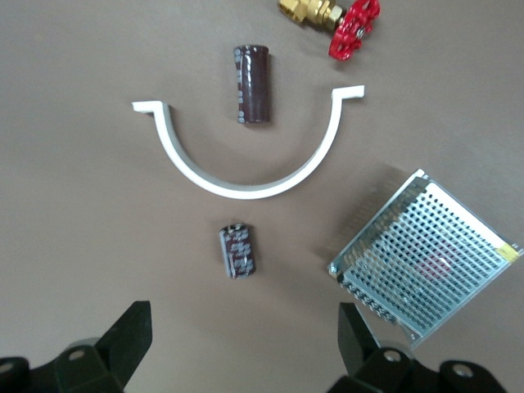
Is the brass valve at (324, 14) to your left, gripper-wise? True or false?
False.
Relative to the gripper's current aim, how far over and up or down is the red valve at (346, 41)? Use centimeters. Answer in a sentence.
In its own frame, the gripper should go toward the red valve at (346, 41) by 7.1 cm right and 17.3 cm up.
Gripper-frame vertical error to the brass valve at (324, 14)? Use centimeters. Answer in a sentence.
To bring the jaws onto the brass valve at (324, 14) vertically in the wrist view, the gripper should travel 19.8 cm up.
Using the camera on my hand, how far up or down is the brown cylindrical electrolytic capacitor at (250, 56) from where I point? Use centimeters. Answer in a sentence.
According to the wrist camera, the brown cylindrical electrolytic capacitor at (250, 56) sits relative to the claw's center line at 16.9 cm up.
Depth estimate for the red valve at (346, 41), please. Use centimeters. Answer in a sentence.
Relative to the camera, the red valve at (346, 41) sits at a depth of 23.3 cm.
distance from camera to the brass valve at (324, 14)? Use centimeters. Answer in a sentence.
Relative to the camera, the brass valve at (324, 14) sits at a depth of 24.4 cm.
